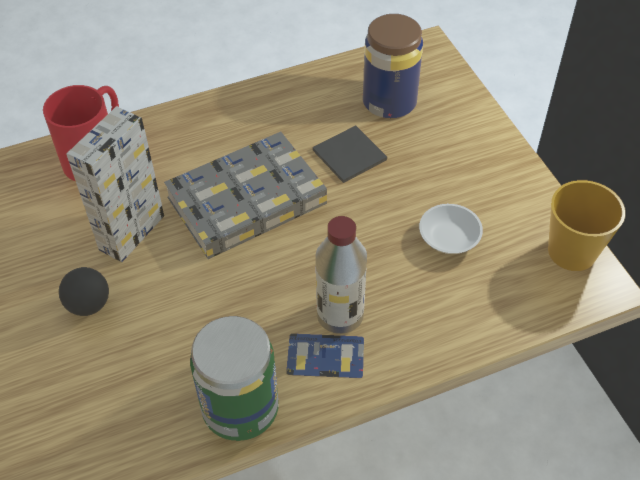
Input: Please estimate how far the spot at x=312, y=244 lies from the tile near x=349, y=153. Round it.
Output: approx 16 cm
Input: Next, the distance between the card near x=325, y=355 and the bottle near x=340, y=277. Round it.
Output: About 12 cm.
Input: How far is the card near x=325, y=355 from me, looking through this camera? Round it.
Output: 102 cm or so.
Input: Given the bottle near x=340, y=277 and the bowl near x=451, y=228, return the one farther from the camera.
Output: The bowl is further away.
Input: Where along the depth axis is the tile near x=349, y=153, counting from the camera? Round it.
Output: Roughly 121 cm.
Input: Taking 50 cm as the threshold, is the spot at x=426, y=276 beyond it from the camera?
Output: Yes
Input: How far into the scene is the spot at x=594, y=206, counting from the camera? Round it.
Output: 109 cm or so.
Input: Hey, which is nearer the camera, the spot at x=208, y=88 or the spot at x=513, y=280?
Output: That would be the spot at x=513, y=280.
